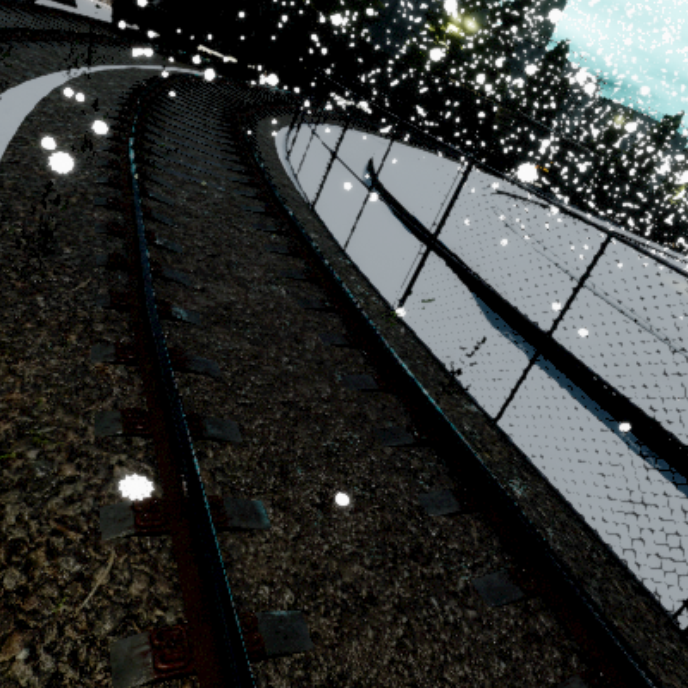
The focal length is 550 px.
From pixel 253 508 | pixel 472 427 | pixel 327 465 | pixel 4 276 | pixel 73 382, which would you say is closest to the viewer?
pixel 253 508

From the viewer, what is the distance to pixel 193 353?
4117 mm

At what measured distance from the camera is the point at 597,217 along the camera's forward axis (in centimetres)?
5155

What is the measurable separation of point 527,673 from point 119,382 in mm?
2782

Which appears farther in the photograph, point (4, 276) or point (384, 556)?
point (4, 276)

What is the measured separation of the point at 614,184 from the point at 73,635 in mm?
56599

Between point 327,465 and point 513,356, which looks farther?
point 513,356

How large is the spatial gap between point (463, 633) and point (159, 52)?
22.2 metres

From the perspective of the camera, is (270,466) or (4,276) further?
(4,276)

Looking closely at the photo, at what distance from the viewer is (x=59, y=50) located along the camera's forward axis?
12473mm

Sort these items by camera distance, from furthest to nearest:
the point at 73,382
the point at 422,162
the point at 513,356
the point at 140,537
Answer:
the point at 422,162 → the point at 513,356 → the point at 73,382 → the point at 140,537

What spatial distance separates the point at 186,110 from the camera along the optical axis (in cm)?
1231

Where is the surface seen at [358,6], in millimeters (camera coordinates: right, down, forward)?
(1235, -27649, 42662)

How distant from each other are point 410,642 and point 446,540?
81 centimetres

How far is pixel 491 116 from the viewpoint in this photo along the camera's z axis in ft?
157

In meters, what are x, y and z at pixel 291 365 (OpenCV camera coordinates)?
(-0.42, 0.15, 4.55)

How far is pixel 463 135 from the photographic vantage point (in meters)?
43.9

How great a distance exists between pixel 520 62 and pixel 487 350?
211 feet

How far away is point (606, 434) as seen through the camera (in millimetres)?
6360

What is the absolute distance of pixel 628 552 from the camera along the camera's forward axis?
4.45 m

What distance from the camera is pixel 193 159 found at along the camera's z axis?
8962 mm

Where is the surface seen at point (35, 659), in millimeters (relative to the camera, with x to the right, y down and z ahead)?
(-1100, 1117, 2130)

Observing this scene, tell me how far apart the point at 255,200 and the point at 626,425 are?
6.09 metres
